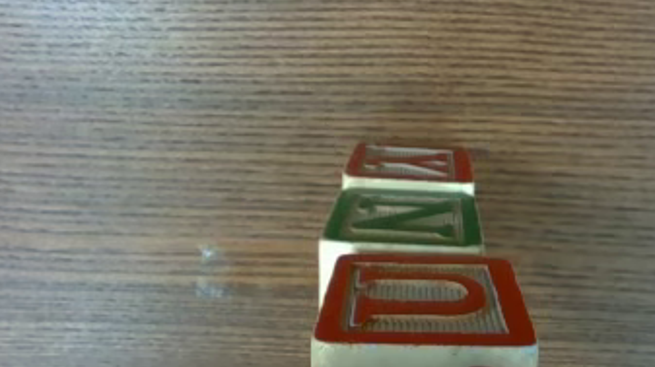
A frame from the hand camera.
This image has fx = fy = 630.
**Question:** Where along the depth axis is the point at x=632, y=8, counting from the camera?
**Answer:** 14.8 cm.

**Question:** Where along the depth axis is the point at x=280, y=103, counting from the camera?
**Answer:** 17.1 cm.

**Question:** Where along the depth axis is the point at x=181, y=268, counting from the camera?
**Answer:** 19.1 cm.

